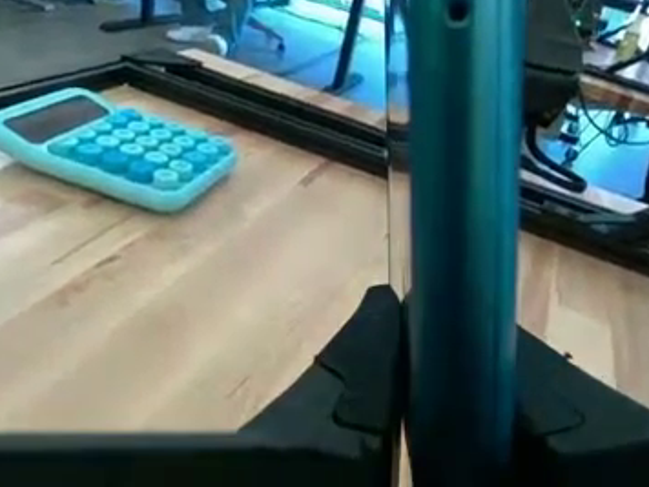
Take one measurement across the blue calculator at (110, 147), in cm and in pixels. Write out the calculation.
True size: about 16.7 cm
Edge pixels: (1, 109), (215, 184)
Apparent size = sqrt((215 - 1)^2 + (184 - 109)^2) = 227 px
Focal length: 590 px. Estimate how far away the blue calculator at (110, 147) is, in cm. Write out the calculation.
Distance = focal length * true size / apparent size = 590 * 16.7 / 227 = 43.4 cm
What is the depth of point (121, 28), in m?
3.751
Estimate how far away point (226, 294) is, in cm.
35.9
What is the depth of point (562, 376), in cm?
7.1
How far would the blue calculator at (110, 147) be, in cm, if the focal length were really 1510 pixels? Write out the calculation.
Distance = focal length * true size / apparent size = 1510 * 16.7 / 227 = 111.1 cm
